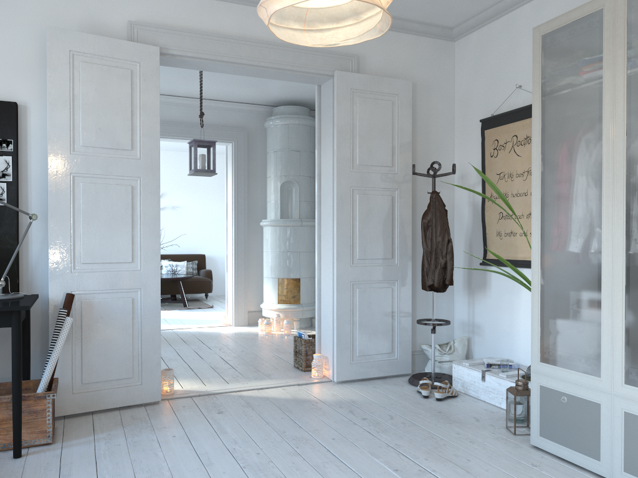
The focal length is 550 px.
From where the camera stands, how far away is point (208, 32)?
3.81 meters

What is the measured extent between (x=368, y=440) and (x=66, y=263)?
205 centimetres

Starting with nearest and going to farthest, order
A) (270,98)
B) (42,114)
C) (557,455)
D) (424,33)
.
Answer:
(557,455) < (42,114) < (424,33) < (270,98)

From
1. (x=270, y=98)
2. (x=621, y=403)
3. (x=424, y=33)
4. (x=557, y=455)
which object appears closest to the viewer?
(x=621, y=403)

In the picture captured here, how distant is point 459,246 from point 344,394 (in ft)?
5.29

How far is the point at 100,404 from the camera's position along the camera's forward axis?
135 inches

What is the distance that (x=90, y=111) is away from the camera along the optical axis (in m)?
3.39

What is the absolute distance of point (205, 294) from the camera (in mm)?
9994

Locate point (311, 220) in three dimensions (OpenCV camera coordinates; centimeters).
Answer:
(-10, -36, 674)

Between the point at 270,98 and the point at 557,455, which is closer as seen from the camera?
the point at 557,455

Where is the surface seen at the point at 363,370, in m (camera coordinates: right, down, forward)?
(0.34, 0.93, 4.23)

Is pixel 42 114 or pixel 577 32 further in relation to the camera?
pixel 577 32

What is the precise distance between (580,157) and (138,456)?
4396 millimetres

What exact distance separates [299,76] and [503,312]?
7.67 feet

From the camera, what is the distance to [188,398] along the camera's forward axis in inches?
148

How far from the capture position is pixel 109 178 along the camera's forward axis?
3461 mm

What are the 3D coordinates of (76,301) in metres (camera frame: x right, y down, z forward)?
(-1.48, 0.32, 3.37)

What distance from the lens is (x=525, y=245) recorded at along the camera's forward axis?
3882mm

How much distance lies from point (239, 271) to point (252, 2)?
373 centimetres

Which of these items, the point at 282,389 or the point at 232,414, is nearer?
the point at 232,414

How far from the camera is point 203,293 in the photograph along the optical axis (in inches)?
390

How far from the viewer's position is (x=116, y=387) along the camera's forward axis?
3494 mm

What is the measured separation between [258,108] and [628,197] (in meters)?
4.34
